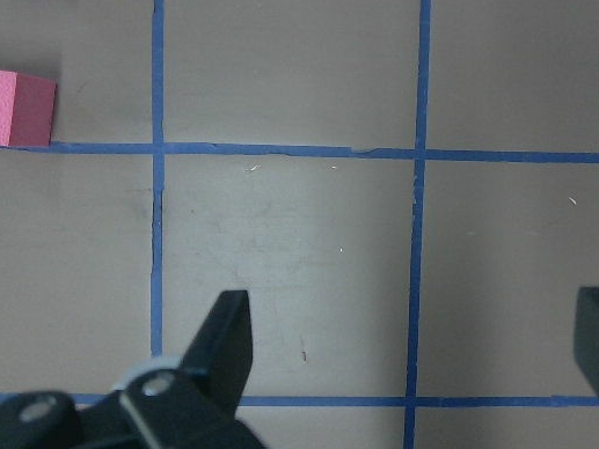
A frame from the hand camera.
> Is the tool tip left of the pinkish-red block?
no
> In the wrist image, what vertical offset does the pinkish-red block have from the end effector's pointing axis? No need to be exact. Tell me briefly.
Estimate: 39 mm up.
